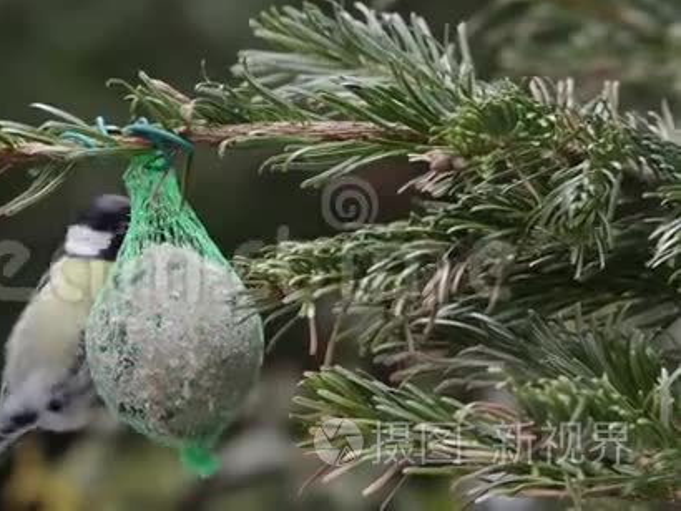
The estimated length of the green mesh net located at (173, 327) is 11.7 centimeters.
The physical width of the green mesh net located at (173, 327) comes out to 6.3 centimeters.
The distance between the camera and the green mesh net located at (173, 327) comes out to 84.4 centimeters.
